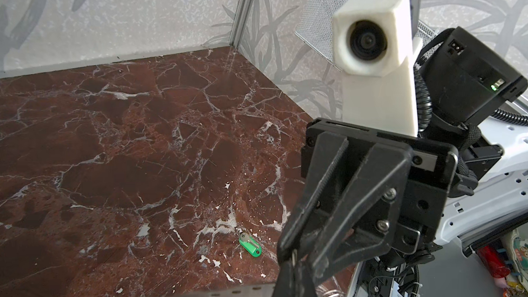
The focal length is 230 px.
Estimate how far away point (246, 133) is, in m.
0.59
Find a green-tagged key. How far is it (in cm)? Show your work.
Position in the image: (247, 242)
Opposite edges: (239, 234), (260, 254)
Size in the image = sqrt((260 - 239)**2 + (254 - 234)**2) = 29 px
Physical size ~ 5.2 cm
Depth = focal length * physical size / size in the image = 230 * 5.2 / 29 = 41.2 cm
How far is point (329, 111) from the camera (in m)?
0.81
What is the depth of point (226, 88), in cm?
66.1
